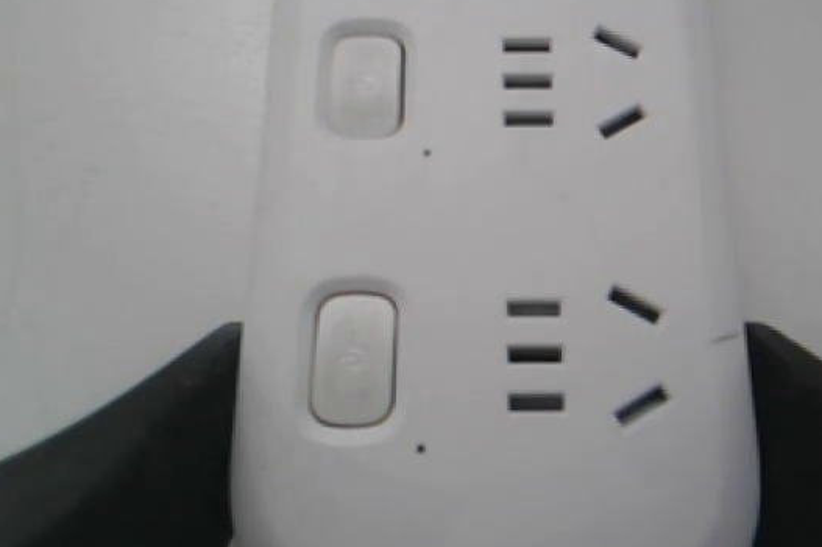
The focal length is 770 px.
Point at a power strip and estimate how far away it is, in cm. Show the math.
Position in the image: (495, 335)
Edges: (255, 239), (730, 239)
Size in pixels = 730 - 255 = 475 px
True size ≈ 7.2 cm
Distance = focal length · true size / size in pixels = 770 · 7.2 / 475 = 11.7 cm
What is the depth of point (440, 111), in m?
0.121
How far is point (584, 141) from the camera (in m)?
0.119
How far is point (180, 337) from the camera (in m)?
0.131
